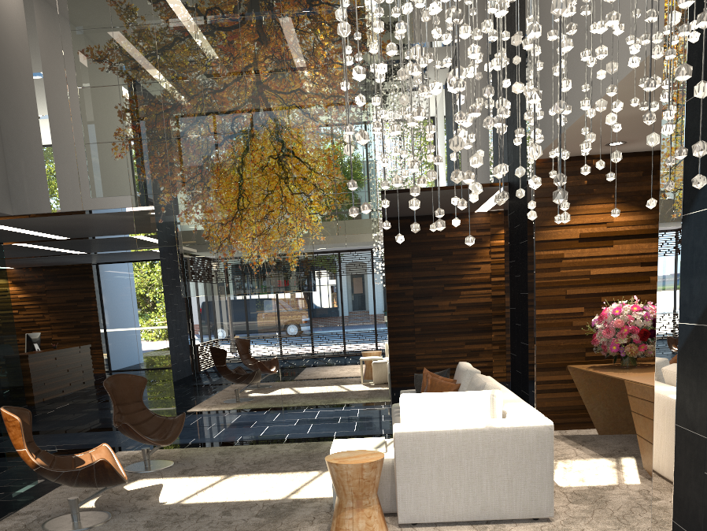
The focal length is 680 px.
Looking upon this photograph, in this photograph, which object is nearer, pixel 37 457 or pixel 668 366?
pixel 668 366

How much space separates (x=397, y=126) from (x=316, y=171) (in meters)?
4.97

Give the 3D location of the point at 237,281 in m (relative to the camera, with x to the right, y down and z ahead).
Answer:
(-1.30, 0.19, 7.79)

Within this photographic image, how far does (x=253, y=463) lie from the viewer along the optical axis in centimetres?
636

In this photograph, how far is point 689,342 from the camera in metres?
3.57

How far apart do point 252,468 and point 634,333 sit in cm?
371

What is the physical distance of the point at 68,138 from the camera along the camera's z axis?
8.87 m

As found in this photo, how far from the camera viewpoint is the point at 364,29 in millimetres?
7850

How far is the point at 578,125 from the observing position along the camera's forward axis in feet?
19.4

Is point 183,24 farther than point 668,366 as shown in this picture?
Yes

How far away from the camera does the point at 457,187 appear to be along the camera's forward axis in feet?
29.1

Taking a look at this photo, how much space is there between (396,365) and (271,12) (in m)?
5.75

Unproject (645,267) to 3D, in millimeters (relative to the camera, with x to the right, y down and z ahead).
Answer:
(2993, 32, 7153)

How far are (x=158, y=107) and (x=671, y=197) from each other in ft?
18.7

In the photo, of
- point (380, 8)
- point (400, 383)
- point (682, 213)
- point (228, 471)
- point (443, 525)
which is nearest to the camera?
point (380, 8)

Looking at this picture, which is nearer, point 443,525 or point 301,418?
point 443,525

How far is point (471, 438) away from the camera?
4256 millimetres

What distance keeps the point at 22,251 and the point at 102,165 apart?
687cm

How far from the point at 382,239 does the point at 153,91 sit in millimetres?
3013

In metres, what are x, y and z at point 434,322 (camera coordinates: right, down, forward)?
(1.37, 0.95, 11.50)

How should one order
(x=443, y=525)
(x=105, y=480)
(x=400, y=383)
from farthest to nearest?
(x=400, y=383), (x=105, y=480), (x=443, y=525)

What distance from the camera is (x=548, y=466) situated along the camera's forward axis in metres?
4.23

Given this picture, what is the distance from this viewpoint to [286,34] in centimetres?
788
